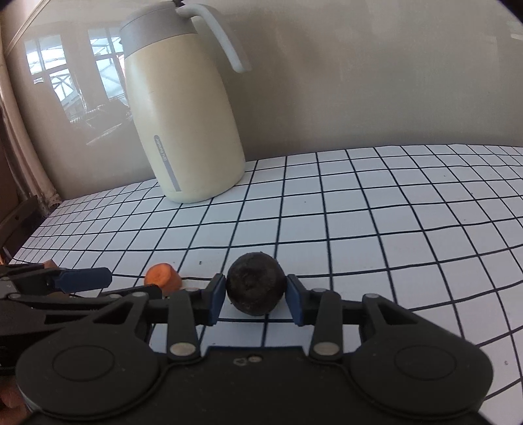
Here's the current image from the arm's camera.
The dark round fruit at pixel (257, 280) is roughly three centimetres across.
Seen from the camera, the dark round fruit at pixel (257, 280) lies at a depth of thirteen centimetres.
Looking through the camera, the cream thermos jug at pixel (177, 96) is about twenty-four centimetres away.
From the dark round fruit at pixel (257, 280) to the cream thermos jug at pixel (177, 96) it is twenty-two centimetres.
